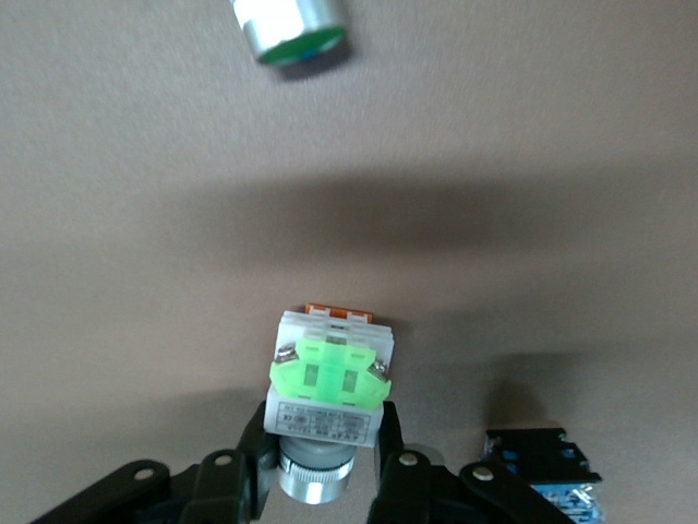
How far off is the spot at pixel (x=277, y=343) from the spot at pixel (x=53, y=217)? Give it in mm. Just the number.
88
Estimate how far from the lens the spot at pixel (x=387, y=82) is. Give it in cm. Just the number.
12.9
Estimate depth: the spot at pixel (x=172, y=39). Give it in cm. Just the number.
12.5
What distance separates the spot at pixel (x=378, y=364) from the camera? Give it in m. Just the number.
0.131
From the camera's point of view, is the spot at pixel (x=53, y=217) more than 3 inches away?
yep
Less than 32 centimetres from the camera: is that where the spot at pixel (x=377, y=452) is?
yep
